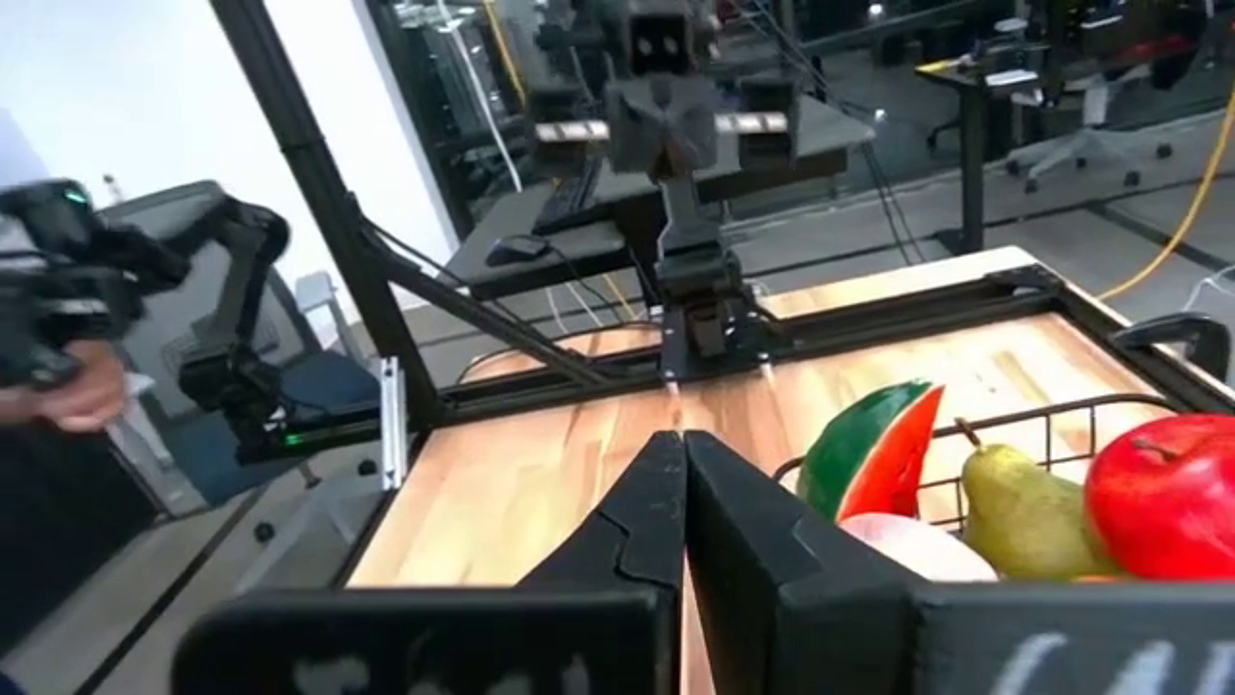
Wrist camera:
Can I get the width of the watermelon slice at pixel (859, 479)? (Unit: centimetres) 5.3
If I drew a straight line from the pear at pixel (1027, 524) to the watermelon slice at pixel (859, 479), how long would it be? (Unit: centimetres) 8.8
